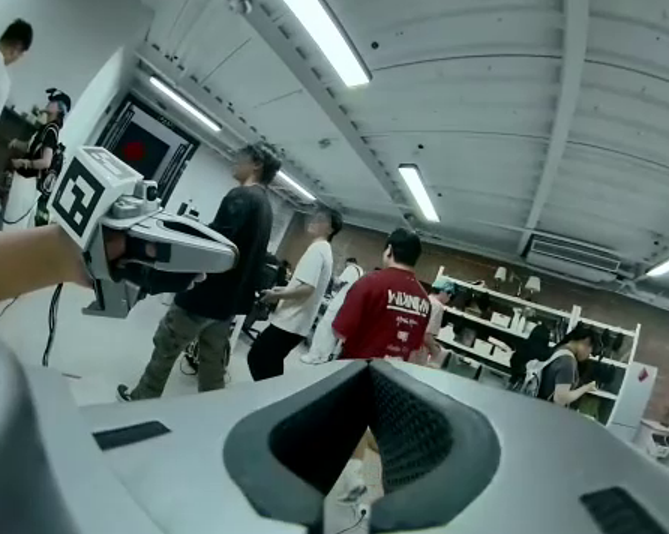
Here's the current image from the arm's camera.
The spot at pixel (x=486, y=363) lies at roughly 269 cm from the camera.
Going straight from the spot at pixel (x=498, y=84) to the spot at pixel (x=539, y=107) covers 37 cm.
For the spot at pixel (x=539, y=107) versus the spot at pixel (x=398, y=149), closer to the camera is the spot at pixel (x=539, y=107).
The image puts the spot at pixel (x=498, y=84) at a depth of 110 cm.
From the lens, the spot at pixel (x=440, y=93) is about 147 cm away.
